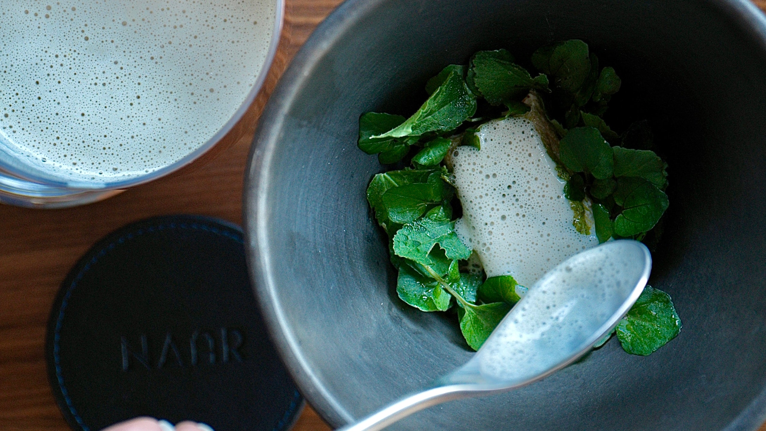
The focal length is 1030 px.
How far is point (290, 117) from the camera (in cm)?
32.0
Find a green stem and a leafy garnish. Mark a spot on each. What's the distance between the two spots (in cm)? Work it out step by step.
Green stem: at (448, 288), depth ≈ 36.8 cm
Leafy garnish: at (439, 109), depth ≈ 35.9 cm
Offset in the image plane ≈ 6.3 cm
Depth offset = 36.8 − 35.9 = 0.9 cm
Straight-line distance = √(offset in the image plane² + depth offset²) = √(6.3² + 0.9²) = 6.4 cm
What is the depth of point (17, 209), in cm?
40.9
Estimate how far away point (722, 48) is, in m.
0.33
